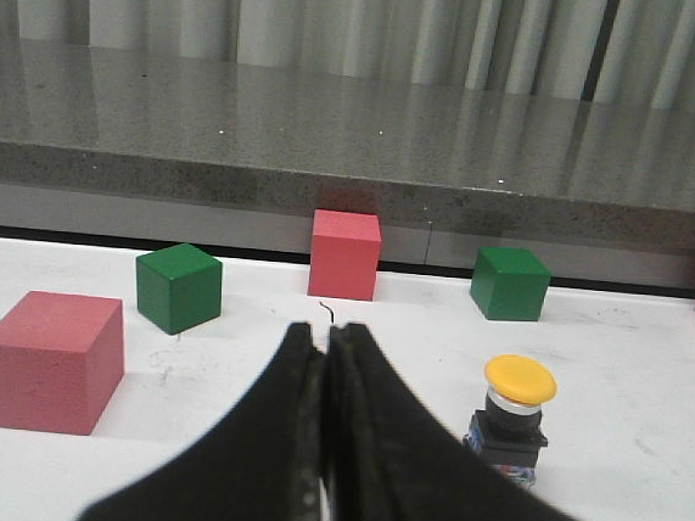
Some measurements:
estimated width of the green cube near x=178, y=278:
0.064 m.
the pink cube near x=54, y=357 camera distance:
0.333 m.
